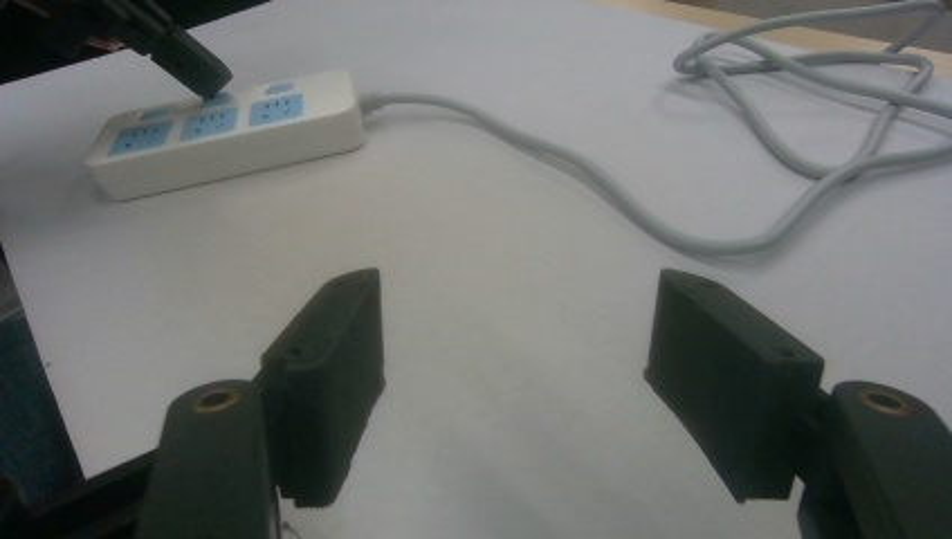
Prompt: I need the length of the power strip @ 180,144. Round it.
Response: 16 centimetres

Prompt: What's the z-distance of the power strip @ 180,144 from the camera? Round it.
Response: 29 centimetres

